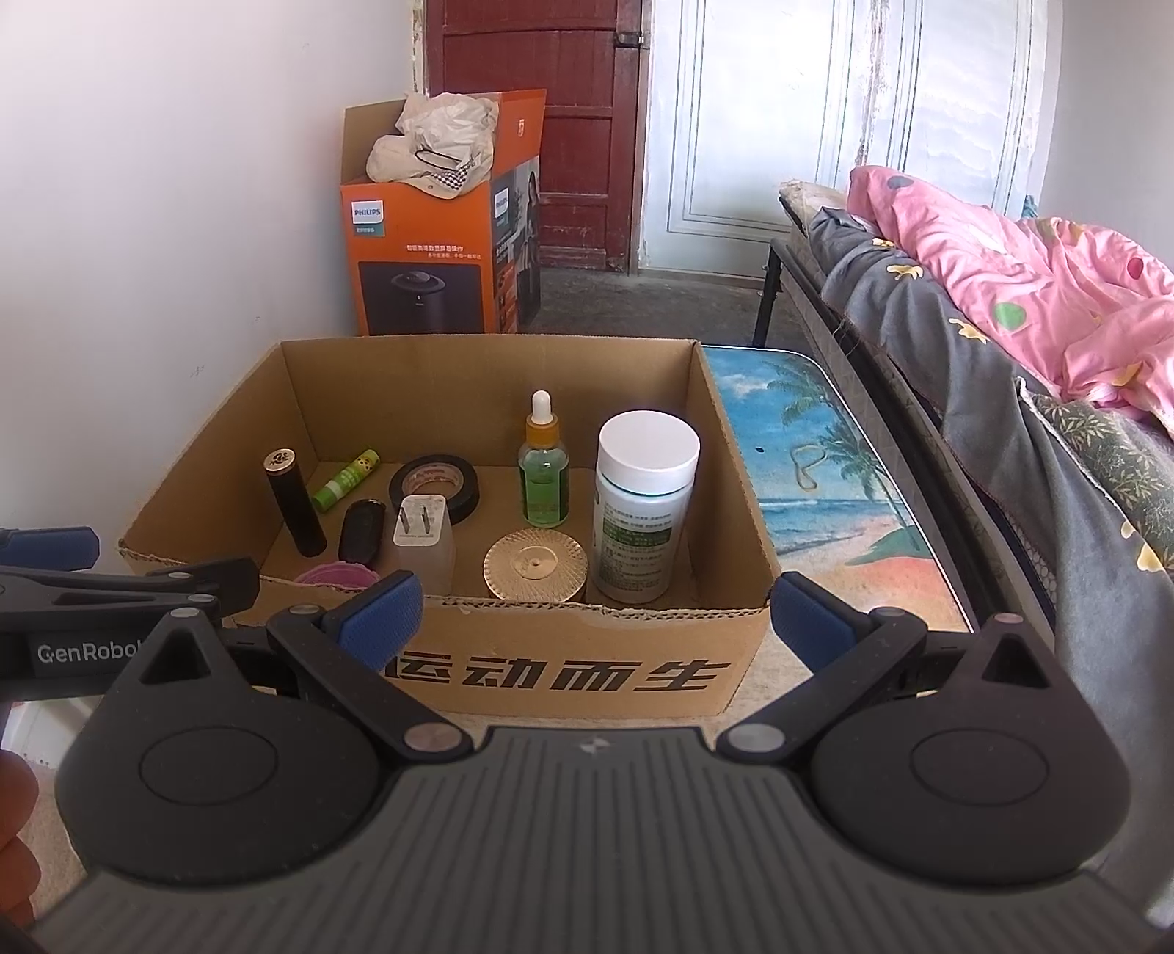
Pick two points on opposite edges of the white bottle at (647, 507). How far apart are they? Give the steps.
Real size ≈ 4.8 cm
Opposite edges: (595, 502), (685, 512)
Apparent size = sqrt((685 - 595)^2 + (512 - 502)^2) = 91 px
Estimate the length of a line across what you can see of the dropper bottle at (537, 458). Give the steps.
Real size ≈ 3.2 cm
Opposite edges: (518, 460), (568, 457)
Apparent size = sqrt((568 - 518)^2 + (460 - 457)^2) = 50 px
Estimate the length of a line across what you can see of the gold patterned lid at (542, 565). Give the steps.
Real size ≈ 5.7 cm
Opposite edges: (483, 565), (586, 565)
Apparent size = 586 - 483 = 103 px
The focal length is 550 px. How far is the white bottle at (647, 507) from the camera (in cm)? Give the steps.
Distance from the camera = focal length * real size / apparent size = 550 * 4.8 / 91 = 29.0 cm
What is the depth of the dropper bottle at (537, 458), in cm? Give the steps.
Distance from the camera = focal length * real size / apparent size = 550 * 3.2 / 50 = 35.2 cm
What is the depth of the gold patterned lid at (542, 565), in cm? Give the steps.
Distance from the camera = focal length * real size / apparent size = 550 * 5.7 / 103 = 30.4 cm
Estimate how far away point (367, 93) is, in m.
1.36
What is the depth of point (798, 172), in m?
1.78
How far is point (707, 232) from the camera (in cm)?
197.6
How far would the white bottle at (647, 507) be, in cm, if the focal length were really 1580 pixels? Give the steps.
Distance from the camera = focal length * real size / apparent size = 1580 * 4.8 / 91 = 83.3 cm
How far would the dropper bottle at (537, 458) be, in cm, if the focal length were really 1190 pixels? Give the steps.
Distance from the camera = focal length * real size / apparent size = 1190 * 3.2 / 50 = 76.2 cm
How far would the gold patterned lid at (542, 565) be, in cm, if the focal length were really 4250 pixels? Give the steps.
Distance from the camera = focal length * real size / apparent size = 4250 * 5.7 / 103 = 235.2 cm
